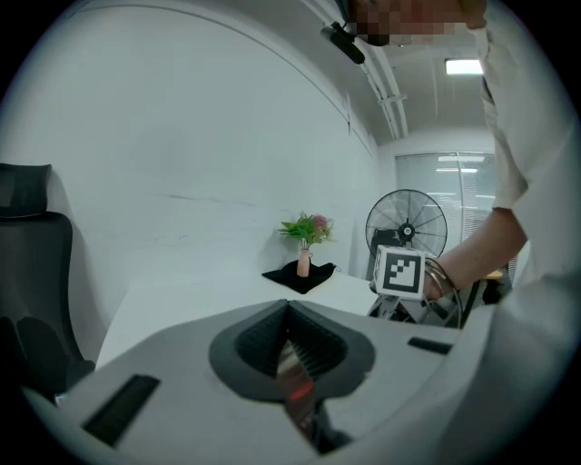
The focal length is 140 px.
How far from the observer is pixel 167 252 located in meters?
0.357

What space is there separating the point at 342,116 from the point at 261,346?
66.56 inches

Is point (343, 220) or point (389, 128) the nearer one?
point (343, 220)

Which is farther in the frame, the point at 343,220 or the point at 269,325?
the point at 343,220

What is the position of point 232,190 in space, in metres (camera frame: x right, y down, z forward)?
(-0.226, -0.165, 0.496)

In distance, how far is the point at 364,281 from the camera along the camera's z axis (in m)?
0.618

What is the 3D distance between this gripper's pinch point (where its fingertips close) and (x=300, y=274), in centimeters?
55.5

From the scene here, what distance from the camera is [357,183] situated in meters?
1.330

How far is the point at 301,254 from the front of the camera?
65.4 centimetres

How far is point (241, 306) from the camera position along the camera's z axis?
1.150ft

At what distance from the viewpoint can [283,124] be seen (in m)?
0.624

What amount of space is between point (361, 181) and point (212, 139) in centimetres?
152.2

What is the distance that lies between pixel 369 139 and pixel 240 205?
7.581ft

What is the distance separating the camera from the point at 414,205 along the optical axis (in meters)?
1.030

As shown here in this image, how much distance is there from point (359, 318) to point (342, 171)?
1239mm

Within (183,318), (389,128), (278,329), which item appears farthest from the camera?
(389,128)

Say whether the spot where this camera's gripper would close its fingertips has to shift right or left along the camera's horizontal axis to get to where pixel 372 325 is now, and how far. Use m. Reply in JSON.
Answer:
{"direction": "right", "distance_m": 0.038}

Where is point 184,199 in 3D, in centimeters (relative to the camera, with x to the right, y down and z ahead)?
(-35.4, -11.1, 38.3)

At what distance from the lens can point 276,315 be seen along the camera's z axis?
0.088 meters

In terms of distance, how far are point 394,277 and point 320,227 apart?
0.498m

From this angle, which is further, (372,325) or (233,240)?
(233,240)

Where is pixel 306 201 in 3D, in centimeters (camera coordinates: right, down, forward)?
(9.0, -18.6, 79.0)

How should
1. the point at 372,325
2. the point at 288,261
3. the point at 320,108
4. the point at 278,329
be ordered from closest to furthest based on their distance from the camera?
the point at 372,325 < the point at 278,329 < the point at 288,261 < the point at 320,108

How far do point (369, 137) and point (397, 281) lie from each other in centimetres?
240.7

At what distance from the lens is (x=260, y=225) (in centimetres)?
59.7

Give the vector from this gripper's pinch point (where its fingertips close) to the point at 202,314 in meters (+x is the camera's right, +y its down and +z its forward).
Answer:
(-0.232, 0.156, 0.173)

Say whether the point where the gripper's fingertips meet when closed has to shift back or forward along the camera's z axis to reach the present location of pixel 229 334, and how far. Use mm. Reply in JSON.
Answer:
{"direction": "back", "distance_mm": 55}
